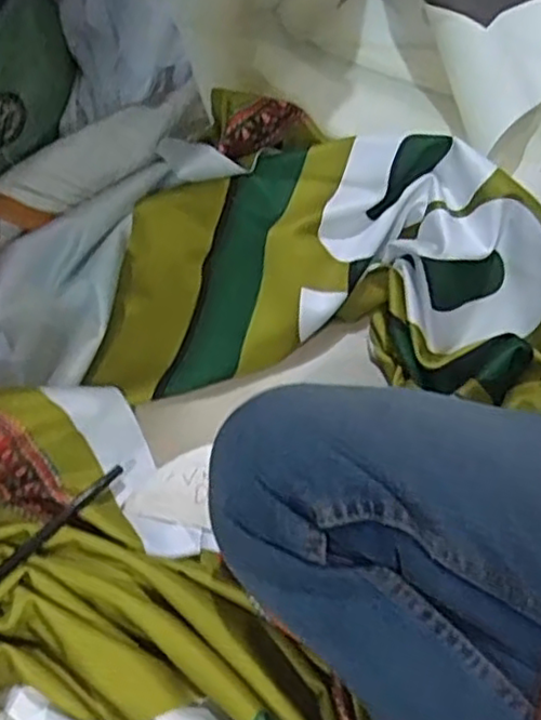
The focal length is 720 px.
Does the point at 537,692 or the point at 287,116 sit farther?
the point at 287,116

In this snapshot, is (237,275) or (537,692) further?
(237,275)

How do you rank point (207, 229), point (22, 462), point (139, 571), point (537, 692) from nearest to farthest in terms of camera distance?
point (537, 692)
point (139, 571)
point (22, 462)
point (207, 229)

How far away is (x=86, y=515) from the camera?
502 mm

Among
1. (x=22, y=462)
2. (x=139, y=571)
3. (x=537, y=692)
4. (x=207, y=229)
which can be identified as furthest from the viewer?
(x=207, y=229)

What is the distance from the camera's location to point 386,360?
0.557 m

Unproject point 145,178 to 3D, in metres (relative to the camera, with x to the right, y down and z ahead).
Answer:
(-0.099, -0.145, 0.570)

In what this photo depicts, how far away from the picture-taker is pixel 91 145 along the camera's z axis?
0.551 metres

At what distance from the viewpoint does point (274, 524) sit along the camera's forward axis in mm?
368

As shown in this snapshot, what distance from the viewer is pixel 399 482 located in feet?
1.196

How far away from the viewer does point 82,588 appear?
47.2 cm

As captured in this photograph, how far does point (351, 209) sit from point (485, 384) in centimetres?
16.5

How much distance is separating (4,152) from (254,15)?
23.9cm

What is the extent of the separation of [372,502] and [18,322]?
1.083 feet

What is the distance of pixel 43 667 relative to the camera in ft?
1.525

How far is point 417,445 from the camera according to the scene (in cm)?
37.9

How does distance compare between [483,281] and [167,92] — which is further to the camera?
[167,92]

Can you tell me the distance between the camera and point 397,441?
0.381m

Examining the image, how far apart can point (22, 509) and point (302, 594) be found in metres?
0.239

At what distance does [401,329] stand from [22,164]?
30.9 cm

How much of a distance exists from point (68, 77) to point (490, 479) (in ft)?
1.463

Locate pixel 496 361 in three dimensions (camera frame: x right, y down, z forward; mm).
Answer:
(164, 0, 528)

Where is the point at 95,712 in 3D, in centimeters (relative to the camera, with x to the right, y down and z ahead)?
(-11.0, 22.0, 46.3)
